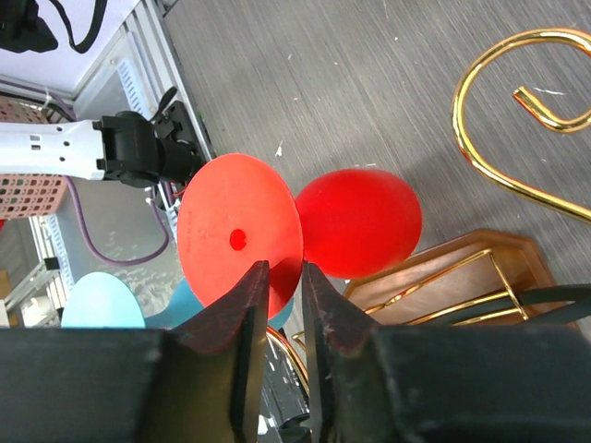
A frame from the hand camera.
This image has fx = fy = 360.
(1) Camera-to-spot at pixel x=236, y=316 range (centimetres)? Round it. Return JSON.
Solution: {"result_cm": 9}
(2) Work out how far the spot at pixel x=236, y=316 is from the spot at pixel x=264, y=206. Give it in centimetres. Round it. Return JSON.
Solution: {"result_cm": 7}
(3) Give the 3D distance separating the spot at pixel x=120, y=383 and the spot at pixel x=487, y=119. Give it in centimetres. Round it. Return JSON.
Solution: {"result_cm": 40}
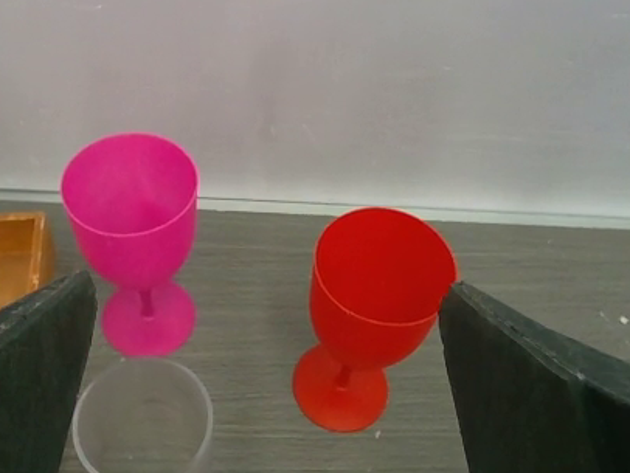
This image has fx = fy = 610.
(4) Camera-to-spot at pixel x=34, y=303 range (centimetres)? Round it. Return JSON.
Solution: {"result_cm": 12}
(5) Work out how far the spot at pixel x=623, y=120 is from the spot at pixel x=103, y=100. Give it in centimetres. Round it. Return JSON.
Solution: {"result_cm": 45}
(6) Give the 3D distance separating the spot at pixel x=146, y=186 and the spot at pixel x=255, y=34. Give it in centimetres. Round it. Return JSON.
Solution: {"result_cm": 14}
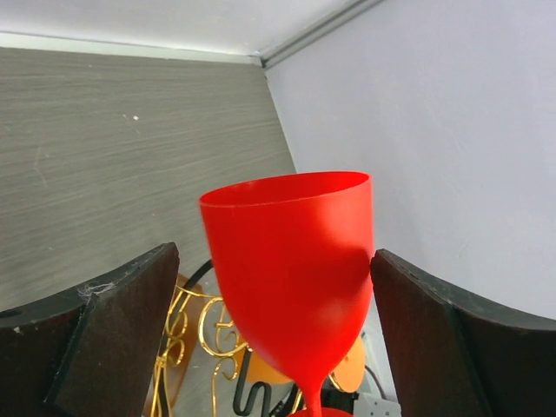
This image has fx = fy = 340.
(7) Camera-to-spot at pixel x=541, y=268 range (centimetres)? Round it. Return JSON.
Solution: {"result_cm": 67}
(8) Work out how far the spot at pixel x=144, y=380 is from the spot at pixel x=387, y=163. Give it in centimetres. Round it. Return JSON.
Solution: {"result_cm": 76}
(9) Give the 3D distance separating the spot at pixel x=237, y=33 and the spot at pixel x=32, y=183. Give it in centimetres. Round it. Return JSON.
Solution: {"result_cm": 48}
